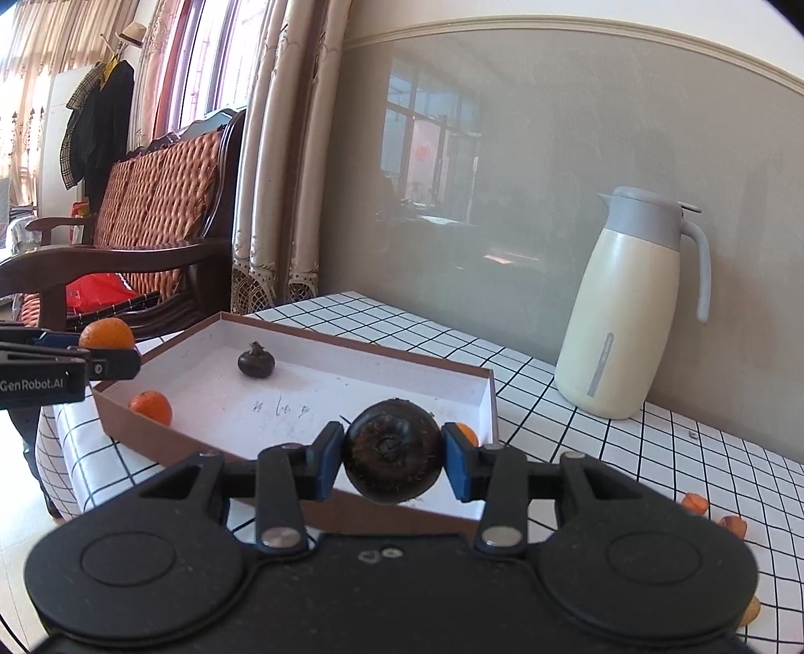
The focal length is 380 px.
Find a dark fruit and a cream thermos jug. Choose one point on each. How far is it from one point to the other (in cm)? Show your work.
Dark fruit: at (392, 453), depth ≈ 12.7 cm
Cream thermos jug: at (623, 310), depth ≈ 36.1 cm
Gap in the image plane ≈ 26.8 cm
Depth gap = 36.1 − 12.7 = 23.4 cm
Straight-line distance = √(gap in the image plane² + depth gap²) = √(26.8² + 23.4²) = 35.6 cm
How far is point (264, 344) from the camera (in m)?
0.433
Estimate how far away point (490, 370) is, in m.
0.390
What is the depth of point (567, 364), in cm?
43.6
